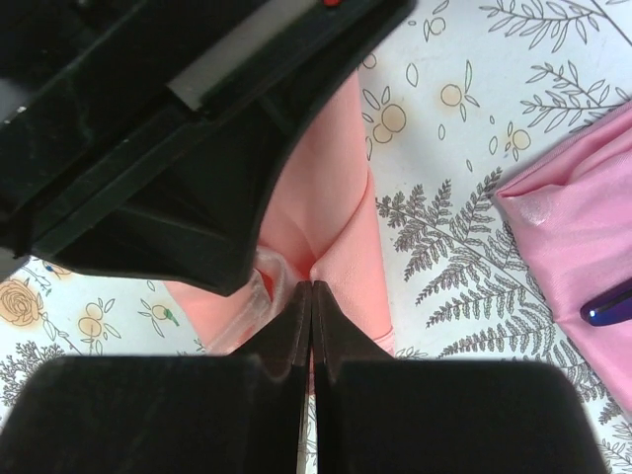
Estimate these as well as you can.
Order the point at [370, 115] and the point at [257, 162] by distance to the camera: which is closest? Answer in a sentence. Answer: The point at [257, 162] is closest.
i need the depth for the point at [118, 231]
Tell me briefly. Answer: Roughly 0.103 m.
Give the depth of the point at [366, 216] relative to the camera. Answer in a sentence. Answer: The depth is 0.153 m.
is the point at [600, 437] more distant from the lens than the point at [610, 118]
(Y/N) Answer: Y
dist the point at [600, 437] to the point at [257, 162]? Tell me briefly. Answer: About 0.212 m, straight-line.
depth from camera for the point at [79, 284]
Answer in a sentence. Answer: It's 0.198 m away.
how far away is the point at [370, 115] from the point at [118, 231]
Answer in a sentence. Answer: My estimate is 0.107 m.
